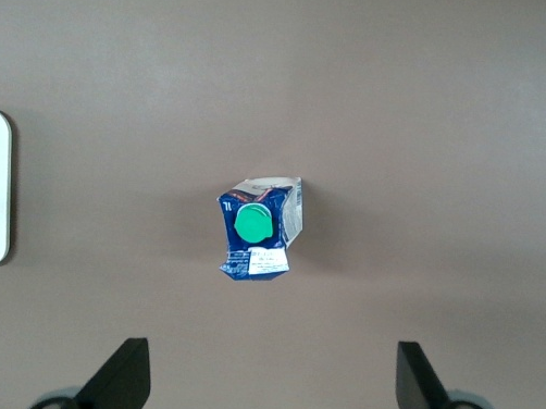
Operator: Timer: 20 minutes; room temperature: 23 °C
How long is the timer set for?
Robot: 20 minutes
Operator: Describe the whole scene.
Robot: The view looks down on a plain, light grey-beige surface with a blue and white carton near the middle, its green cap facing up. Two black gripper fingers reach in from the bottom edge. Part of a white object with a rounded outline shows at the left edge.
Operator: Give the depth of the point at 369,284 relative to the camera. A rough figure will do. Spell it out.
Robot: Twenty-two inches
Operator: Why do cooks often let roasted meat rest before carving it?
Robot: Resting helps the meat keep more of its juices when it is cut.
Operator: What's the camera depth reading for the point at 133,403? A rough figure will do. Spell it out.
Robot: Six inches
Operator: What is the distance between the camera and the point at 370,84? A rough figure will do. Spell it out.
Robot: Twenty-one inches
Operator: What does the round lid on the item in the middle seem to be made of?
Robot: Plastic
Operator: distance from camera to the point at 169,210? A rough figure will do. Spell it out.
Robot: Twenty-three inches
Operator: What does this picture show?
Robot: A small blue and white carton with a green cap sits on a plain greyish surface, with dark gripper fingers at the bottom edge.
